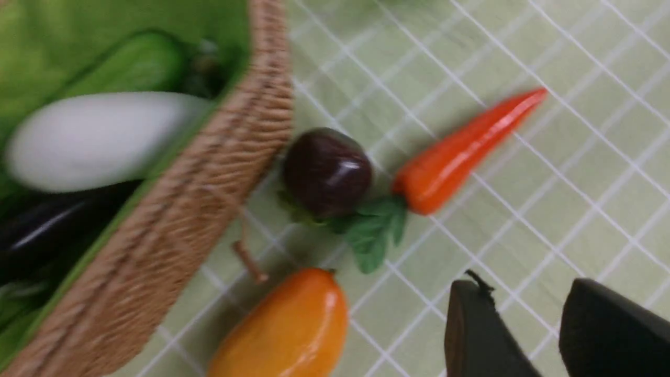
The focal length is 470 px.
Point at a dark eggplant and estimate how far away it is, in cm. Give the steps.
Pixel: (46, 230)
Endpoints: (46, 197), (76, 241)
Size in the image = √((76 - 46)² + (241 - 197)²) = 53 px
True size ≈ 3.3 cm
Distance from the camera = focal length × true size / size in the image = 470 × 3.3 / 53 = 29.3 cm
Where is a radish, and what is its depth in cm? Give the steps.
Pixel: (93, 139)
Endpoints: (103, 92), (117, 182)
Size in the image = √((117 - 103)² + (182 - 92)²) = 91 px
True size ≈ 5.2 cm
Distance from the camera = focal length × true size / size in the image = 470 × 5.2 / 91 = 26.9 cm
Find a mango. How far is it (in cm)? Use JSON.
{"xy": [287, 330], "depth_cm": 28.7}
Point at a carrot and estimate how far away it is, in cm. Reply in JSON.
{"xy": [460, 152], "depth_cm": 34.5}
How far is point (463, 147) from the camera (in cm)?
34.7
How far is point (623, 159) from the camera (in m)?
0.39
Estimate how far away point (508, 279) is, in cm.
35.9
